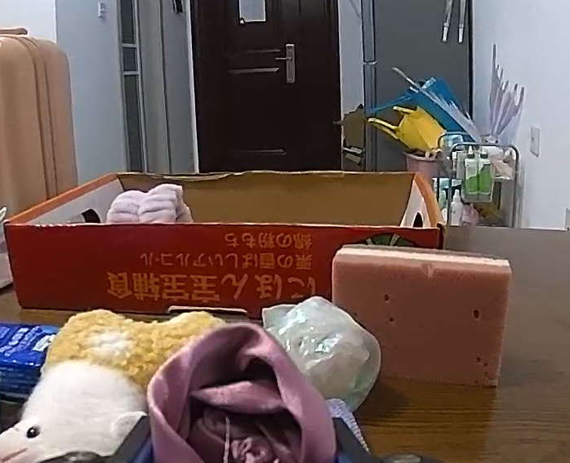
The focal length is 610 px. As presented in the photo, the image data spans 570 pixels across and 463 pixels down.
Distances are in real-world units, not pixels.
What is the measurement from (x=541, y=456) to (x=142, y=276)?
0.953 feet

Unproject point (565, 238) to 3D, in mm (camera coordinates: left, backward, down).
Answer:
(-313, -627, 3)

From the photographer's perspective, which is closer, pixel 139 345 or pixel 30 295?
pixel 139 345

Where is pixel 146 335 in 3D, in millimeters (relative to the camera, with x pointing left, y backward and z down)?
(65, -278, 48)

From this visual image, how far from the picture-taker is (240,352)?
0.405ft

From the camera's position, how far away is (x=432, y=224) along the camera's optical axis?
419 millimetres

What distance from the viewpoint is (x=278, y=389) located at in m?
0.120

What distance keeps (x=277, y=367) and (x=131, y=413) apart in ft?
0.429

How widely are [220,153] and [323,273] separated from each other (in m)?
4.615

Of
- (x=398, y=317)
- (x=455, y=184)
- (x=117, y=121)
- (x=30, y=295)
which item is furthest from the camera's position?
(x=117, y=121)

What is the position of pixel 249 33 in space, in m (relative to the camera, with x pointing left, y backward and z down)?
(0.265, -4.660, -1.574)

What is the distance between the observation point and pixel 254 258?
1.345ft

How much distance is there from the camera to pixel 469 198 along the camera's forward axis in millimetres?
1974

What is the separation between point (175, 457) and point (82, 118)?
3127 millimetres

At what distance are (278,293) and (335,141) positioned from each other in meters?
4.475

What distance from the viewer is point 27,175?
60.2 centimetres

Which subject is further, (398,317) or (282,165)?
(282,165)

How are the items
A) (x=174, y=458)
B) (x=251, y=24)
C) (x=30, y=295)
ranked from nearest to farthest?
1. (x=174, y=458)
2. (x=30, y=295)
3. (x=251, y=24)

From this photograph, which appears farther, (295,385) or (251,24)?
(251,24)

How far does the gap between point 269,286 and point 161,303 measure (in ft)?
0.267

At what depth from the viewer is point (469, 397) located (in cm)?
31.6

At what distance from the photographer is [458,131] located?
2.339 m

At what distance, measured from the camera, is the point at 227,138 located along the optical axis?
4.894 metres
